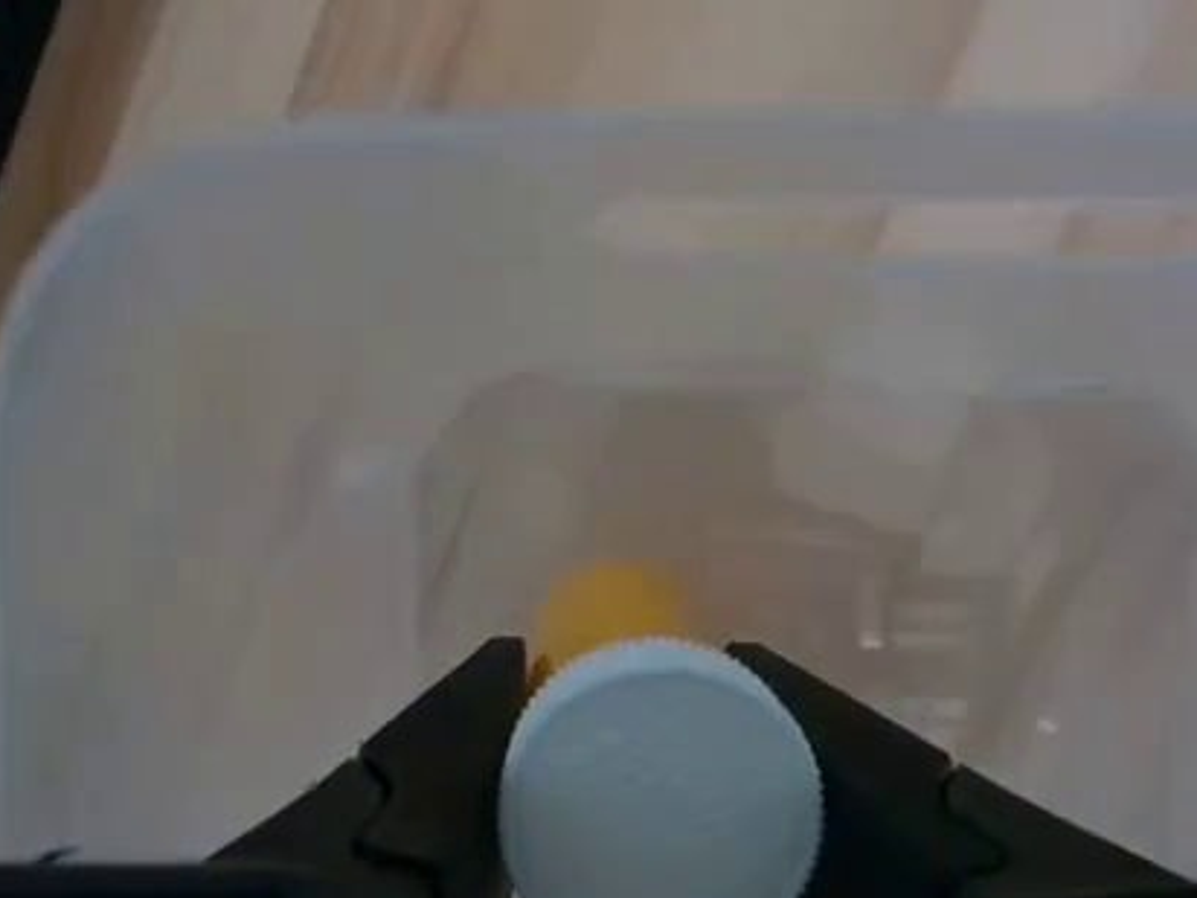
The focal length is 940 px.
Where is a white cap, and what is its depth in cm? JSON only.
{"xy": [660, 780], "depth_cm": 7.3}
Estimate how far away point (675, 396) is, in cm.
14.3
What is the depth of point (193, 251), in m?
0.144
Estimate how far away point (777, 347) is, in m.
0.141
